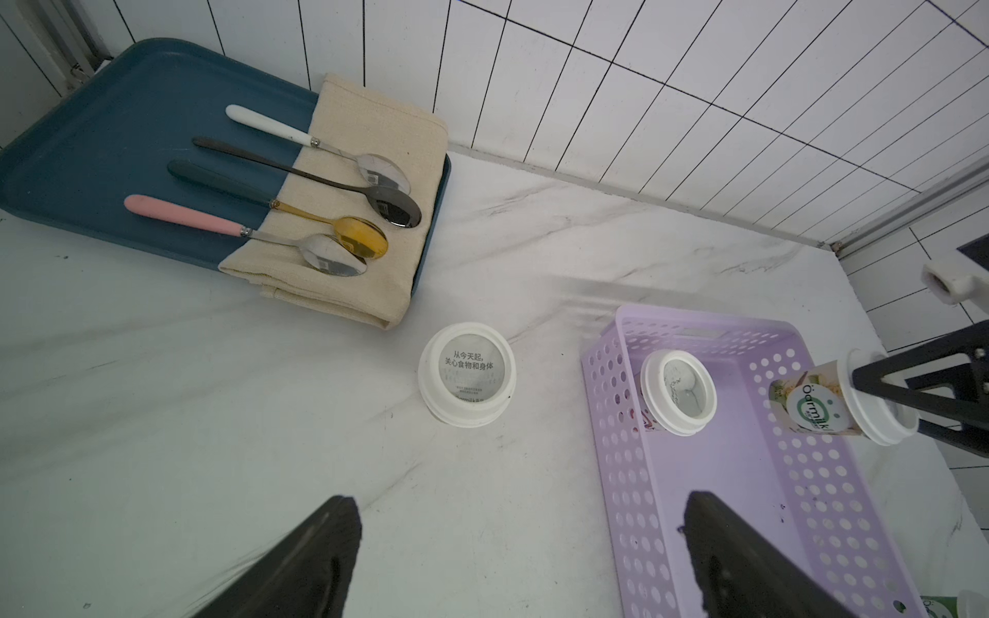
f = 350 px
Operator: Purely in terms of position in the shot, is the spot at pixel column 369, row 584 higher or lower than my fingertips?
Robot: Lower.
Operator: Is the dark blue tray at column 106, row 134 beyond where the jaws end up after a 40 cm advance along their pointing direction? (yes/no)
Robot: No.
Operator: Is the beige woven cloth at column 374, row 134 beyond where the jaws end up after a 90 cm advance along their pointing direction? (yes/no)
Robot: No.
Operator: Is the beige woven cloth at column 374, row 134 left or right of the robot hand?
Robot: left
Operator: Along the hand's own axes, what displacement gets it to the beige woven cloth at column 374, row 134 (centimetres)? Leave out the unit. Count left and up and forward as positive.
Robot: (14.5, 7.8, 35.1)
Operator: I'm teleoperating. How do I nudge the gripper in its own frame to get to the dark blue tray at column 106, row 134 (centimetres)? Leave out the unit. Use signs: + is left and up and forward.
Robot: (34.4, 8.0, 26.6)
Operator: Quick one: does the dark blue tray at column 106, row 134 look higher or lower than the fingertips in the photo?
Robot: Higher.
